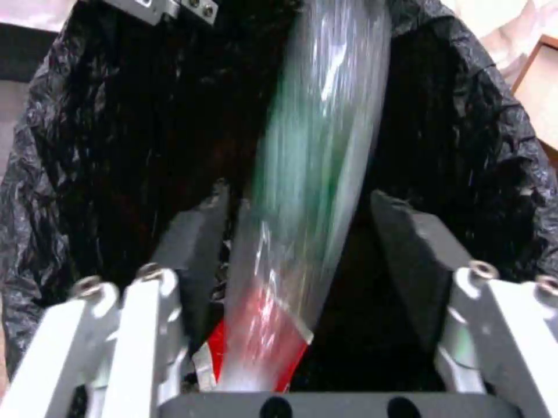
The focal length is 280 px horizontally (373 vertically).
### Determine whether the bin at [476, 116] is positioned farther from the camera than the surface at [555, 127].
No

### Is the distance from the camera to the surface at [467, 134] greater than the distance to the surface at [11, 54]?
No

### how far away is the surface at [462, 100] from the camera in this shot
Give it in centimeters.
About 18.0 centimetres

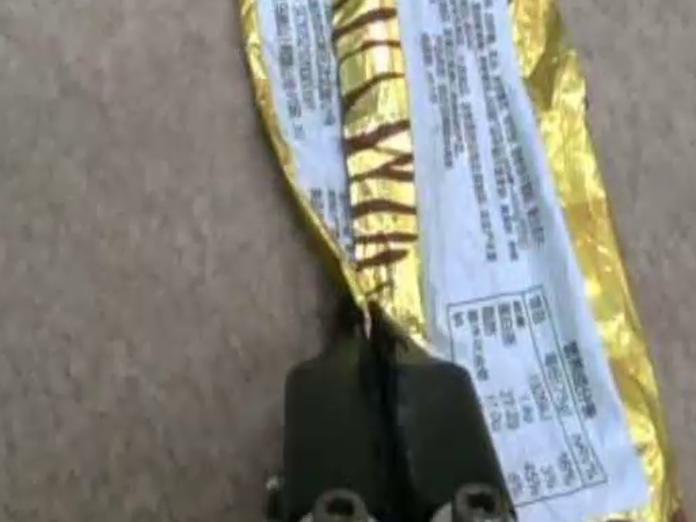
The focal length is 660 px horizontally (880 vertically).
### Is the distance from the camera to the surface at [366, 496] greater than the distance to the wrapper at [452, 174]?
No

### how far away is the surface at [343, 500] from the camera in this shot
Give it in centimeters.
About 9.4 centimetres

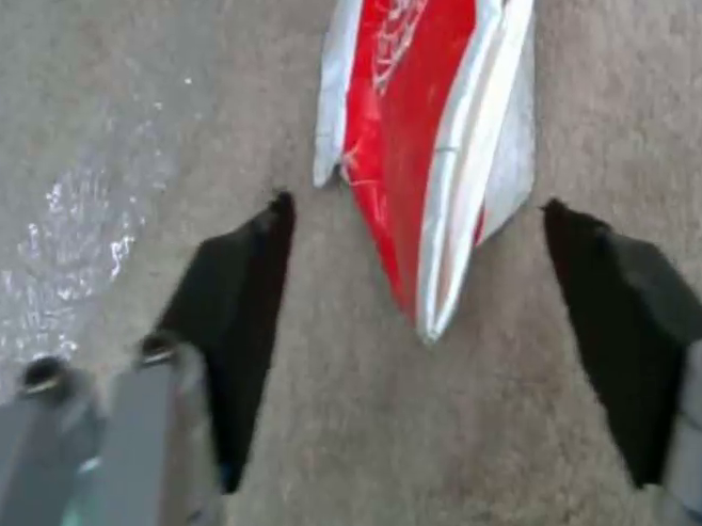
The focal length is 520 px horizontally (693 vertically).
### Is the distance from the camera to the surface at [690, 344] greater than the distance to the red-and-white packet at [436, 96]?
No

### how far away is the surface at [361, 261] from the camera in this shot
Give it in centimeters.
About 19.0 centimetres

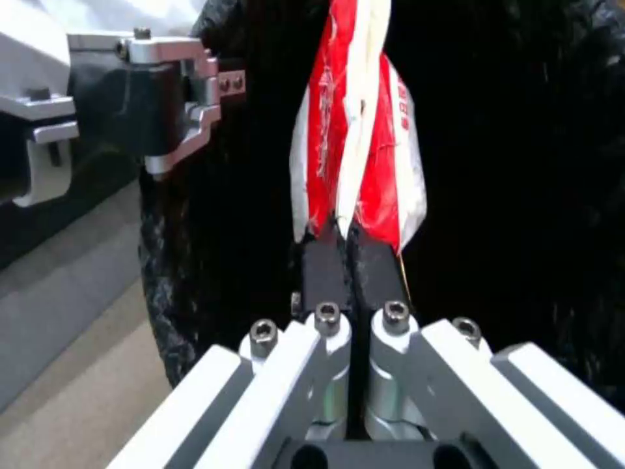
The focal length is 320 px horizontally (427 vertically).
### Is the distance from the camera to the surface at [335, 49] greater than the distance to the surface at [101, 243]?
No

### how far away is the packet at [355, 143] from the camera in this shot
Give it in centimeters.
About 13.1 centimetres

